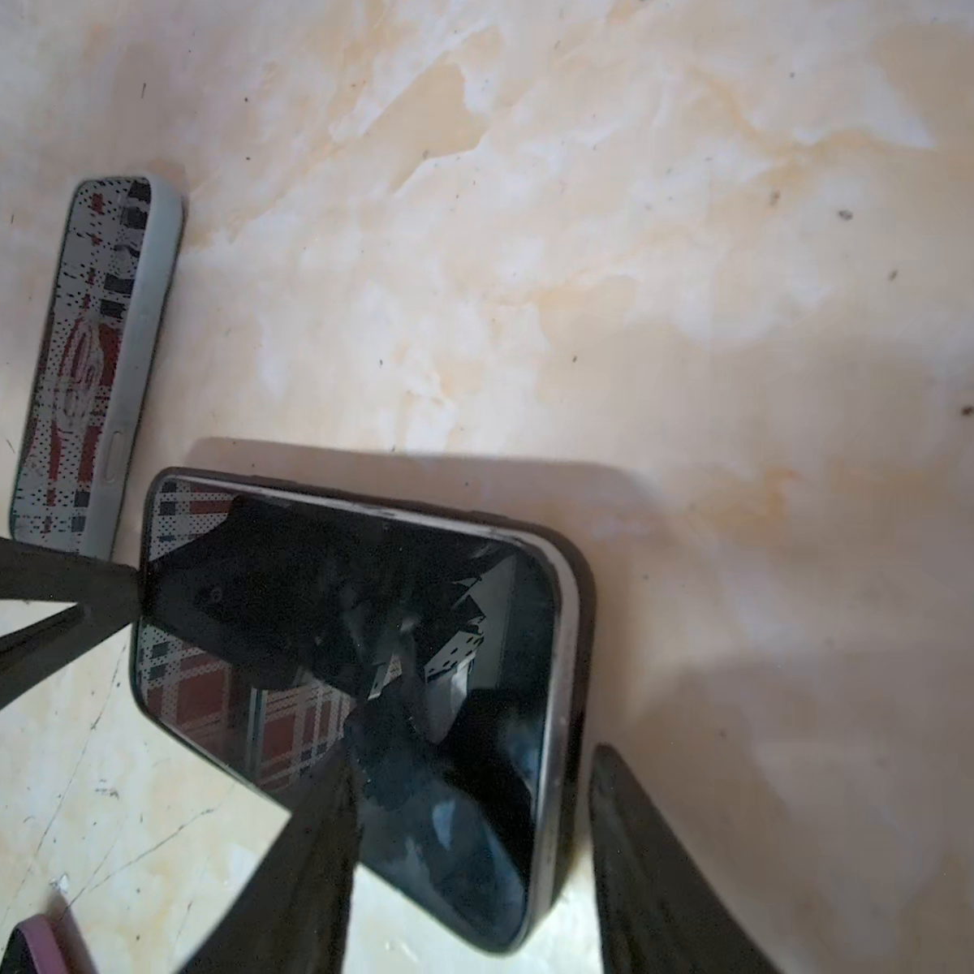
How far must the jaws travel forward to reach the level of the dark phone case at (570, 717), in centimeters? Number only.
1.0

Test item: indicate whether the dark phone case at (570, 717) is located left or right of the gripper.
right

